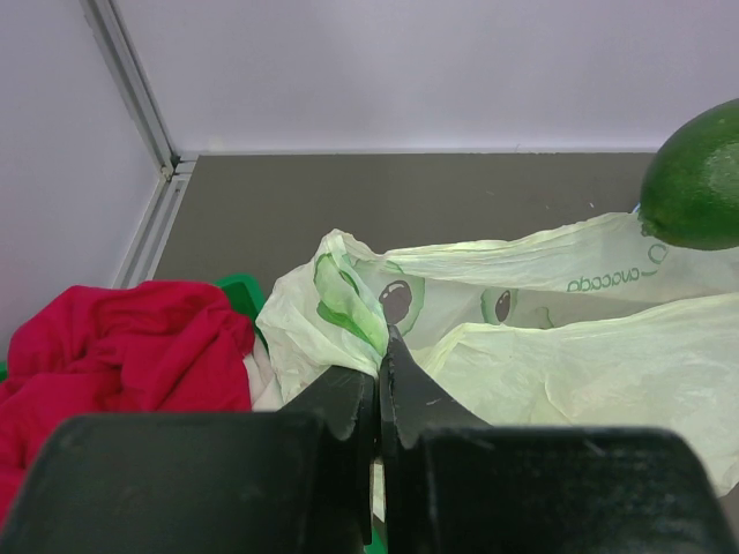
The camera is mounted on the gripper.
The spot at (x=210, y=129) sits 681 mm from the camera.
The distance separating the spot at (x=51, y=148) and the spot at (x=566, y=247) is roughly 519 mm.
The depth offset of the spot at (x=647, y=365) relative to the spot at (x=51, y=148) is -251 mm.
